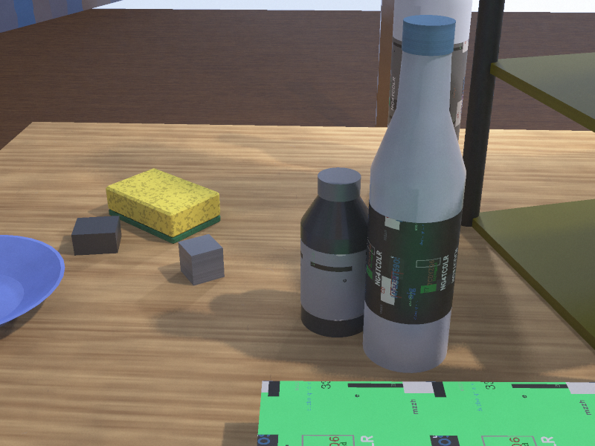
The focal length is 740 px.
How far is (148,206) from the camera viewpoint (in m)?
0.671

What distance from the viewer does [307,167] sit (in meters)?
0.827

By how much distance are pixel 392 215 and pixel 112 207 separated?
34.9cm

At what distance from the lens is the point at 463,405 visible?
422 millimetres

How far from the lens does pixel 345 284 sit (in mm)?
519

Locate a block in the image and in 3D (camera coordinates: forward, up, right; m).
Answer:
(97,236), at (0.644, -0.011, -0.175)

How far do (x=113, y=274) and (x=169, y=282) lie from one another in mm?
51

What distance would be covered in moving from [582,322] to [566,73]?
0.201 metres

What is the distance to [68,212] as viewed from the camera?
28.59 inches

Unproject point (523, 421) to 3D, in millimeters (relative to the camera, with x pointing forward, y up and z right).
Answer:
(410, -111, 126)

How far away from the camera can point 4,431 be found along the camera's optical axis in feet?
1.489

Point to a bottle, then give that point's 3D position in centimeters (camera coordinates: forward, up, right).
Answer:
(334, 256), at (50.9, -2.3, 2.5)

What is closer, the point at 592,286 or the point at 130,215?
the point at 592,286

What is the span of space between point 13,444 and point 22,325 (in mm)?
130

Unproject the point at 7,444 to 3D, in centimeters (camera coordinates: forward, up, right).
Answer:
(44.4, -13.4, -17.5)

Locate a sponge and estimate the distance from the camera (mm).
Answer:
(163, 204), 670 mm

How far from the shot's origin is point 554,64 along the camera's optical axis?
62.1cm

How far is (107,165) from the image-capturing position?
32.87 inches

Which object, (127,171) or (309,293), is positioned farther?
(127,171)

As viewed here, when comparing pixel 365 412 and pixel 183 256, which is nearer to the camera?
pixel 365 412
